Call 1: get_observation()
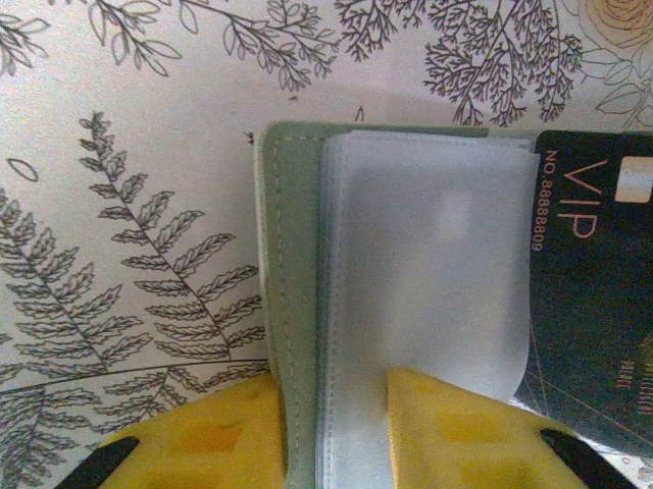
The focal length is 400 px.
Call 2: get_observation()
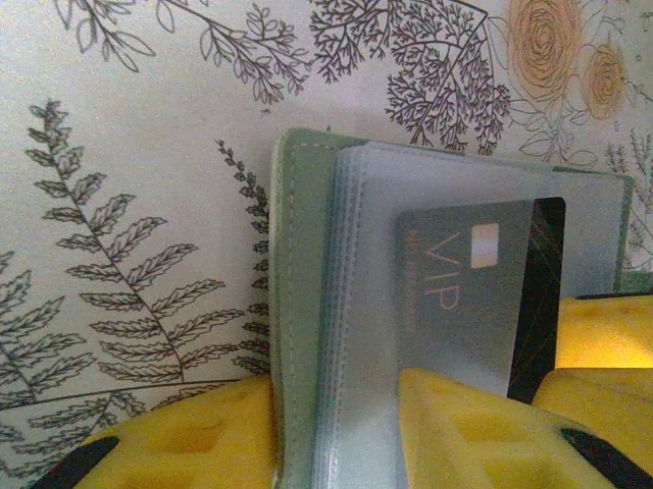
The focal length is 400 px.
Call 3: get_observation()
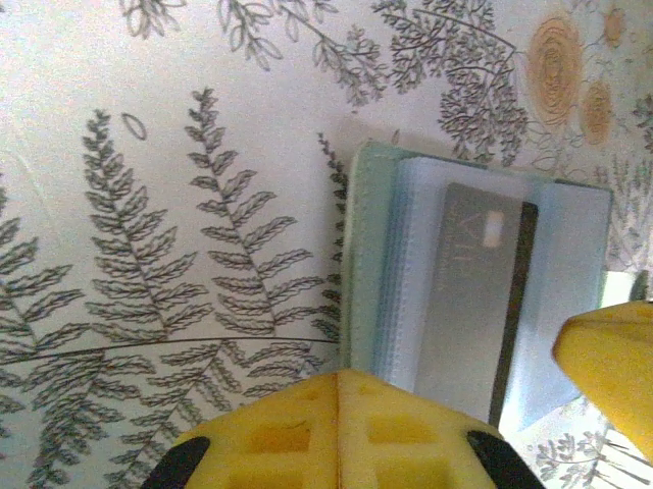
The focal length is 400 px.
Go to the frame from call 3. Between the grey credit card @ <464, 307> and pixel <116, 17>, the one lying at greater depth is the grey credit card @ <464, 307>.
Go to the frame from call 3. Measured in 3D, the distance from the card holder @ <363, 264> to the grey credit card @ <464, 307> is 2 in.
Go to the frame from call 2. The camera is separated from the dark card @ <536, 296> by 5 in.
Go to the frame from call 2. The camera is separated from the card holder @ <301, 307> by 3 in.
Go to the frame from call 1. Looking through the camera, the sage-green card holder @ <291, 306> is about 3 in away.
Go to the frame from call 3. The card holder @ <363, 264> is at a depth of 4 in.
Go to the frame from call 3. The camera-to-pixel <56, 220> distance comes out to 3 in.
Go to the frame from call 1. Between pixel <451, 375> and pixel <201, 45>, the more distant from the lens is pixel <451, 375>.
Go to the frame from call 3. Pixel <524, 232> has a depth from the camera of 6 in.
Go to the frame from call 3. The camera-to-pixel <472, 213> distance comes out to 5 in.
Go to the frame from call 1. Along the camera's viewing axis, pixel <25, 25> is 3 in out.
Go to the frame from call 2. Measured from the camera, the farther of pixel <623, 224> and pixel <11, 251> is pixel <623, 224>.
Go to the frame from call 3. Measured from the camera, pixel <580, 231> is 7 in away.
